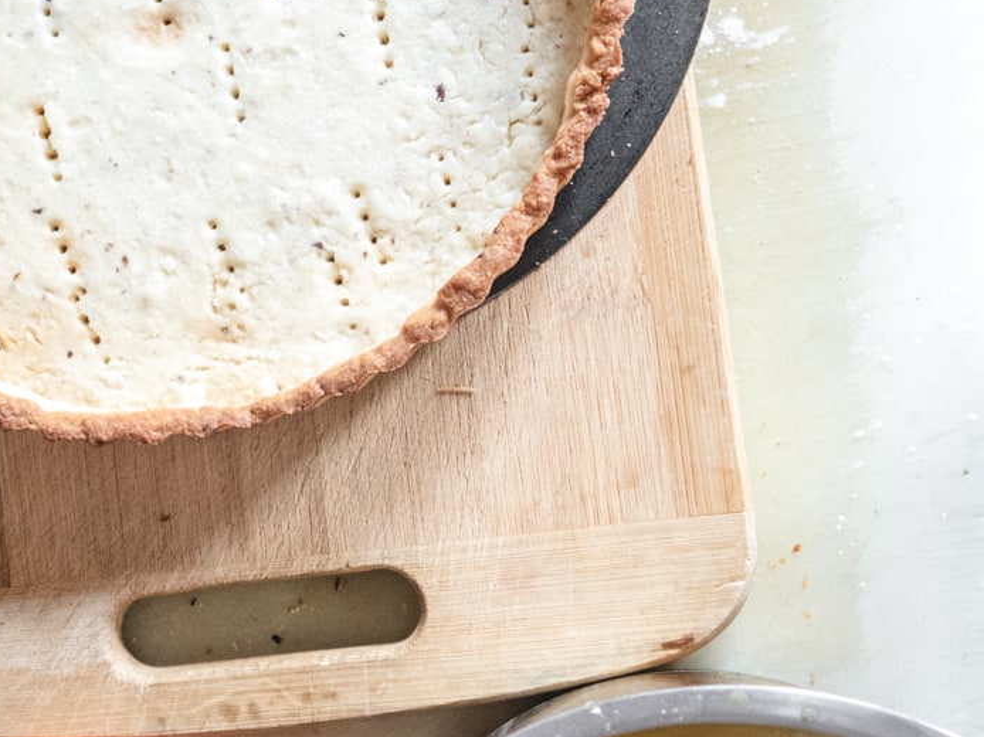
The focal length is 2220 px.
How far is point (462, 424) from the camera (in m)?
0.63
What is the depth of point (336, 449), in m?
0.63
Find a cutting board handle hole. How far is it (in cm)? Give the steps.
Pixel: (271, 617)
Edges: (119, 634), (420, 603)
Apparent size = √((420 - 119)² + (634 - 603)²) = 303 px
Actual size ≈ 8.9 cm
Depth = focal length · actual size / apparent size = 2220 · 8.9 / 303 = 65.2 cm
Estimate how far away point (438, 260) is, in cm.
58.9
